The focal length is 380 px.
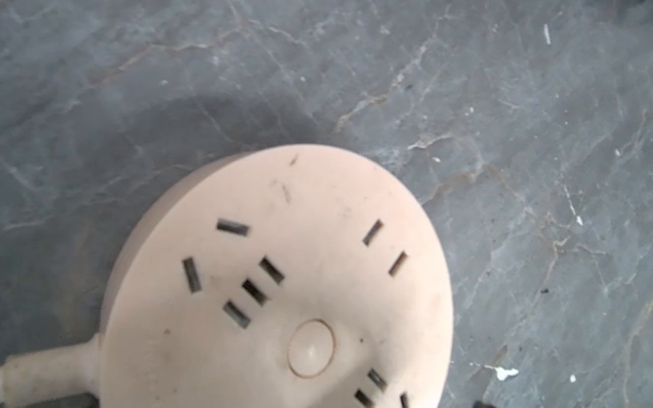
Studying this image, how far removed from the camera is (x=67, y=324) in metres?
0.095

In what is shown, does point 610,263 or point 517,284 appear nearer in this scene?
point 517,284

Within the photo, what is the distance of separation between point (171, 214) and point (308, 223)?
0.109ft

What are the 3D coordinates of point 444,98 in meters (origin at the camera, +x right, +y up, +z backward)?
(0.047, 0.040, -0.160)

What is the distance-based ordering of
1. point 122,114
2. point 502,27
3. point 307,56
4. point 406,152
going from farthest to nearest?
point 502,27, point 406,152, point 307,56, point 122,114

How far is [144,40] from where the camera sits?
10.2 centimetres

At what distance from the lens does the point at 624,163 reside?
0.232m

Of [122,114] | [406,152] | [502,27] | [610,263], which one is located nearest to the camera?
[122,114]

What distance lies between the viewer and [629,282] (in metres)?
0.239

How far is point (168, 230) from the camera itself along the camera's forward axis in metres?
0.081

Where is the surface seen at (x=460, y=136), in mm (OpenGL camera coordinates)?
(55, 26, -165)

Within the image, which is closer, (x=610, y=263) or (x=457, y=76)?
(x=457, y=76)

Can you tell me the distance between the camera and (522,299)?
7.50 inches

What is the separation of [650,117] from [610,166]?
0.165ft

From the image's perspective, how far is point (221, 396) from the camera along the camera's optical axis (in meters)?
0.085

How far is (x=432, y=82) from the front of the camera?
157 mm

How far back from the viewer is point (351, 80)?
0.450 ft

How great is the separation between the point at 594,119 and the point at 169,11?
0.215 meters

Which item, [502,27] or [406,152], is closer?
[406,152]

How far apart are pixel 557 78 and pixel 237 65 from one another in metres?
0.162

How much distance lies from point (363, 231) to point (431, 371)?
45 mm

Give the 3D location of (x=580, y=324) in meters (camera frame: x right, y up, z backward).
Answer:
(0.133, -0.060, -0.216)

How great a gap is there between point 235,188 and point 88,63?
52mm
